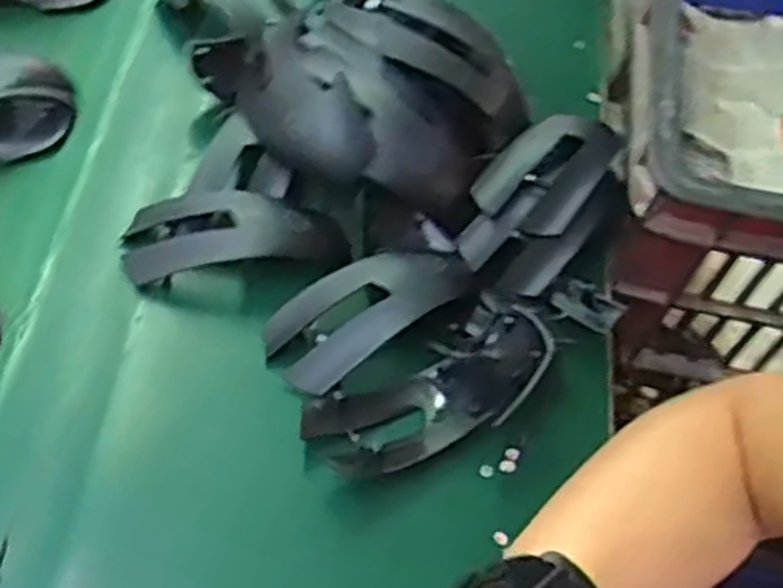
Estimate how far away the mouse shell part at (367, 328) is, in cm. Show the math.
Edges: (284, 379), (456, 256)
Actual size ≈ 10.7 cm
Size in the image = √((456 − 284)² + (379 − 256)²) = 211 px
Focal length ≈ 930 px
Distance = focal length × actual size ÷ size in the image = 930 × 10.7 ÷ 211 = 47.2 cm
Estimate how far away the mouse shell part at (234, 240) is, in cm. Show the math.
Edges: (122, 258), (336, 226)
Actual size ≈ 11.5 cm
Size in the image = √((336 − 122)² + (258 − 226)²) = 216 px
Distance = focal length × actual size ÷ size in the image = 930 × 11.5 ÷ 216 = 49.5 cm
